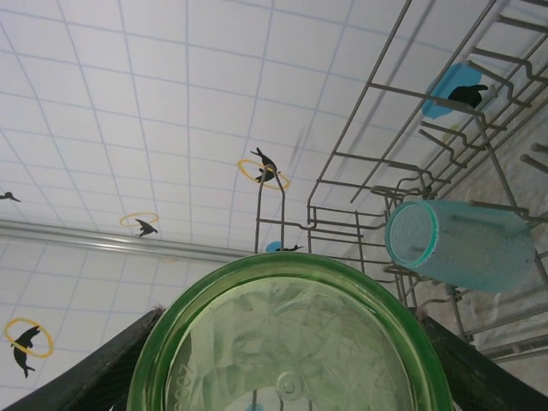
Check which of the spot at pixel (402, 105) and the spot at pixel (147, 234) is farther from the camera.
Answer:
spot at pixel (147, 234)
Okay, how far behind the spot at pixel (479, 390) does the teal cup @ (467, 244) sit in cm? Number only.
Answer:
18.4
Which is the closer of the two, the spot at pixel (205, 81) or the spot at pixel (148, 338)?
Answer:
spot at pixel (148, 338)
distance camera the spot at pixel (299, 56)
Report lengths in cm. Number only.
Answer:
40.9
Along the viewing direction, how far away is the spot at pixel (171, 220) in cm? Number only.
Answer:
75.3
